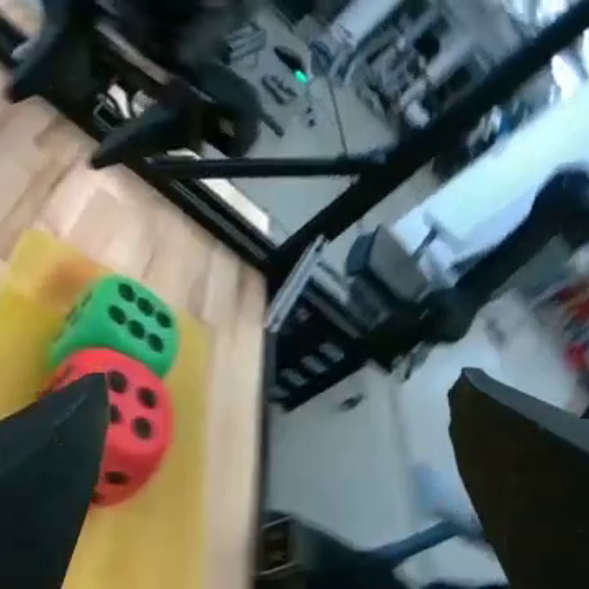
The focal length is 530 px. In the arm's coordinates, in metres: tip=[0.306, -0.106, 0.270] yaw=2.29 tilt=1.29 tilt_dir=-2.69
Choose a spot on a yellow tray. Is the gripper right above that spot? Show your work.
Yellow tray: pixel (141, 545)
Where the gripper would land: left of the image
Error right in the image: about 0.157 m
Error up in the image: about 0.102 m
Image right, in the arm's axes = (cos(yaw), sin(yaw)) = (cos(2.29), sin(2.29)) = (-0.659, 0.752)
Image up, in the arm's axes = (-sin(yaw), cos(yaw)) = (-0.752, -0.659)
Move = error right * image right + error up * image up = 0.157 * (-0.659, 0.752) + 0.102 * (-0.752, -0.659) = (-0.180, 0.051) m
Target = tip + move = (0.306, -0.106) + (-0.180, 0.051) = (0.126, -0.055) m
Distance to move = sqrt((-0.180)^2 + 0.051^2) = 0.187 m
Lined up (within 0.02 m)? 0.187 >= 0.02, so no
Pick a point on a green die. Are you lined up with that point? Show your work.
Green die: pixel (121, 319)
Where the gripper would land: left of the image
Error right in the image: about 0.064 m
Error up in the image: about 0.223 m
Image right, in the arm's axes = (cos(yaw), sin(yaw)) = (cos(2.29), sin(2.29)) = (-0.659, 0.752)
Image up, in the arm's axes = (-sin(yaw), cos(yaw)) = (-0.752, -0.659)
Move = error right * image right + error up * image up = 0.064 * (-0.659, 0.752) + 0.223 * (-0.752, -0.659) = (-0.210, -0.099) m
Target = tip + move = (0.306, -0.106) + (-0.210, -0.099) = (0.096, -0.205) m
Distance to move = sqrt((-0.210)^2 + (-0.099)^2) = 0.232 m
Lined up (within 0.02 m)? 0.232 >= 0.02, so no
